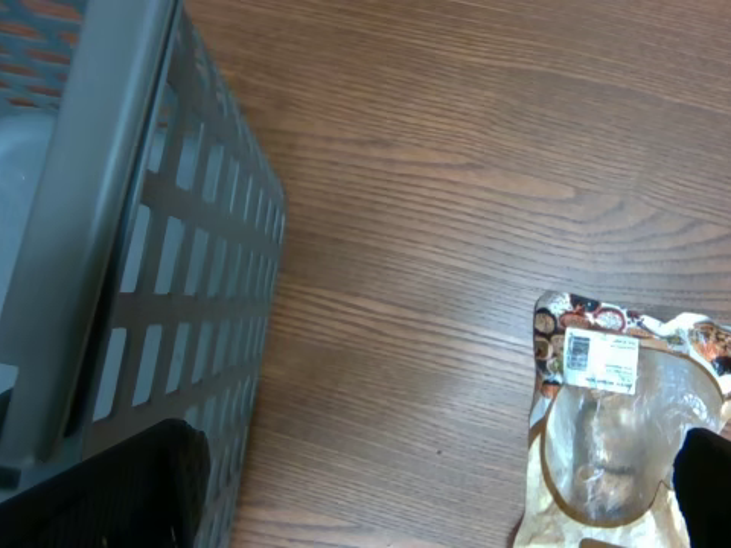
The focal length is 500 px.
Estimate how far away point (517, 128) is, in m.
0.387
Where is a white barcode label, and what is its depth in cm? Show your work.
Pixel: (599, 352)
Edges: (563, 355), (636, 366)
Apparent size = √((636 - 563)² + (366 - 355)²) = 74 px
Real size ≈ 4.8 cm
Distance from the camera = focal length · real size / apparent size = 500 · 4.8 / 74 = 32.4 cm
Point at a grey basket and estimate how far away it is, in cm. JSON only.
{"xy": [116, 192], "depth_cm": 10.5}
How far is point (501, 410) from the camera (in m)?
0.369
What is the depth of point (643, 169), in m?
0.386
